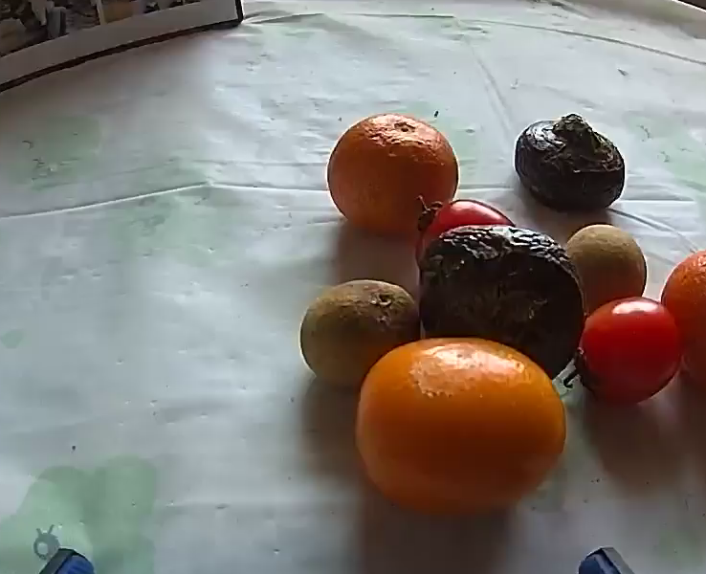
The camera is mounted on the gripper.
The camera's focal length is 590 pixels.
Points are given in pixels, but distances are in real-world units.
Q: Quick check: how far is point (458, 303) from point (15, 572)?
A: Roughly 0.112 metres.
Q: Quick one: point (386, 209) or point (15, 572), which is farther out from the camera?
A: Point (386, 209).
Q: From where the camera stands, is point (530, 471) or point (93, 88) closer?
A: Point (530, 471).
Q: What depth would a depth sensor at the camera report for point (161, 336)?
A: Roughly 0.149 metres.
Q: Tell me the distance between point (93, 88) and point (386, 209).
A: Roughly 0.192 metres.
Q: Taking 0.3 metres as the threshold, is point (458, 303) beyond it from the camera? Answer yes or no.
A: No.
